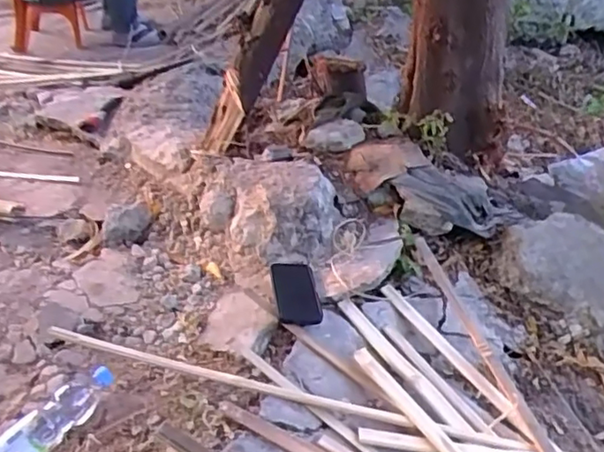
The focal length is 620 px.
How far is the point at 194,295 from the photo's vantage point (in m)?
1.243

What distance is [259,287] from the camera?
3.986 feet

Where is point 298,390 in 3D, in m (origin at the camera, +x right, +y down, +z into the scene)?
(-0.006, 0.262, 0.987)

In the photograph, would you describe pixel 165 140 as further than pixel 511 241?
Yes

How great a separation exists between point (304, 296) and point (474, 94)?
674mm

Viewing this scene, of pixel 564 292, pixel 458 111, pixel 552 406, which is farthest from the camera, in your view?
pixel 458 111

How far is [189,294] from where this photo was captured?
4.089 feet

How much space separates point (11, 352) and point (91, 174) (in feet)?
2.315

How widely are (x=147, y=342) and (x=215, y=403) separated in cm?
24.7

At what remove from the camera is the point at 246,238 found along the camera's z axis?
1317 millimetres

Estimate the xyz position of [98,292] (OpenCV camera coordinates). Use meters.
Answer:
(-0.429, 0.140, 1.309)

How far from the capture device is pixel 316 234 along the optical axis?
49.28 inches

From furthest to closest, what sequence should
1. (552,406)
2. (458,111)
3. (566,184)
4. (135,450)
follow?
1. (566,184)
2. (458,111)
3. (552,406)
4. (135,450)

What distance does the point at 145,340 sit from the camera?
116.4 centimetres

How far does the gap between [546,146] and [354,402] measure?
1.960 metres

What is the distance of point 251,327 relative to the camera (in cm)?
110.9

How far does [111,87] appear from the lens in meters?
2.334

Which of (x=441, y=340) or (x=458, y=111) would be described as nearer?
(x=441, y=340)

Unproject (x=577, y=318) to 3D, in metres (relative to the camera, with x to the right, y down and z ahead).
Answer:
(0.534, 0.179, 1.202)

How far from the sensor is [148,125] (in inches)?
69.98

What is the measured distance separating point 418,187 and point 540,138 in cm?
152.1

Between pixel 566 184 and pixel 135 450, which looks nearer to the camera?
pixel 135 450

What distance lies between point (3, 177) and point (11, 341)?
76.9 cm
